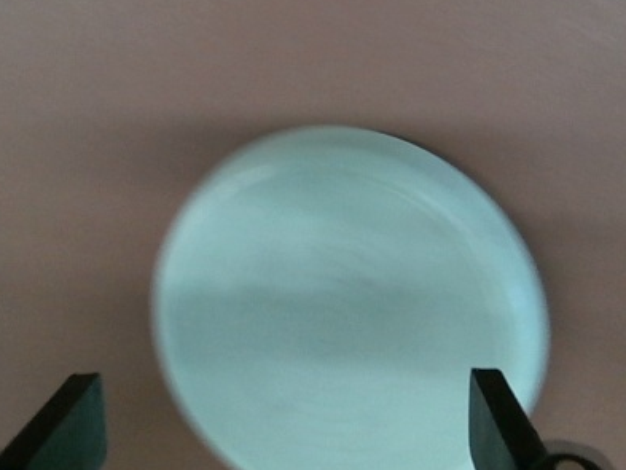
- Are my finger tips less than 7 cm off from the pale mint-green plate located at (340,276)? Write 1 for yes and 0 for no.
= 0
